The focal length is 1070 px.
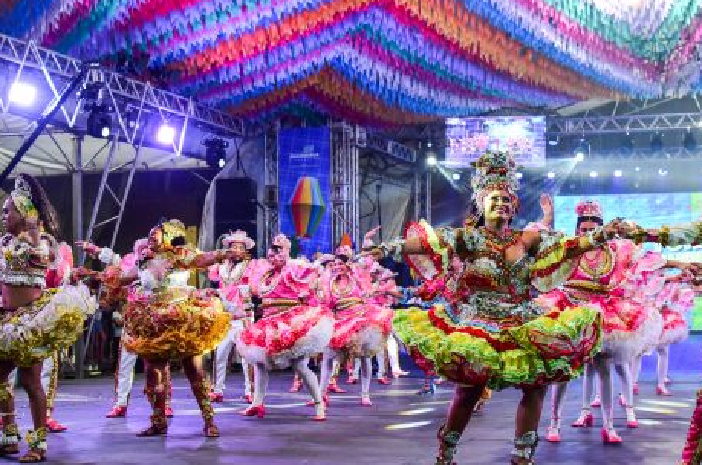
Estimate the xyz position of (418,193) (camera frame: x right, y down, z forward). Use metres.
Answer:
(1.57, -0.91, 24.95)

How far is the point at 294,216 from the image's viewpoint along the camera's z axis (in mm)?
19679

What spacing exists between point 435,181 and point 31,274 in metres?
20.1

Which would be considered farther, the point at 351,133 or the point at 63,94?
the point at 351,133

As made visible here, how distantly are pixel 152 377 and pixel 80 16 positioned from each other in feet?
23.6

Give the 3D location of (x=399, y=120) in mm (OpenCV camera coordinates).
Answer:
(984, -2262, 21403)

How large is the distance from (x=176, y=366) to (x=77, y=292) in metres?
1.93

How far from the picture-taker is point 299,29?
15.8 m

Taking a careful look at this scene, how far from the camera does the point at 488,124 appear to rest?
21042 millimetres

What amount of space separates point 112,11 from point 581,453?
9404 mm

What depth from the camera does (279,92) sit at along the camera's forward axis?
734 inches

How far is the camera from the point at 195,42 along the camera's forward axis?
15.8m

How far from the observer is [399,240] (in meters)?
6.09

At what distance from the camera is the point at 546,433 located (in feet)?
27.4

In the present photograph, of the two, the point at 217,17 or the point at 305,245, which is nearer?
the point at 217,17

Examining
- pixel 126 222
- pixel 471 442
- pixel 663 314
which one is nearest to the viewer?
pixel 471 442

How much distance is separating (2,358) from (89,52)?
9.69m

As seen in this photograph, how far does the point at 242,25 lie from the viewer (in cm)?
1523

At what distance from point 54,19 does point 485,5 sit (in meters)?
5.98

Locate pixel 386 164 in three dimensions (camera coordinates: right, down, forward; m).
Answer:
(0.80, -1.55, 24.29)

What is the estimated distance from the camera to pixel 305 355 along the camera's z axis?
9.87m

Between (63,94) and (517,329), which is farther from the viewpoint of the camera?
(63,94)

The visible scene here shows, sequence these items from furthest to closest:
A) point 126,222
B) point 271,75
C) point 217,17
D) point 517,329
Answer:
point 126,222 > point 271,75 > point 217,17 > point 517,329
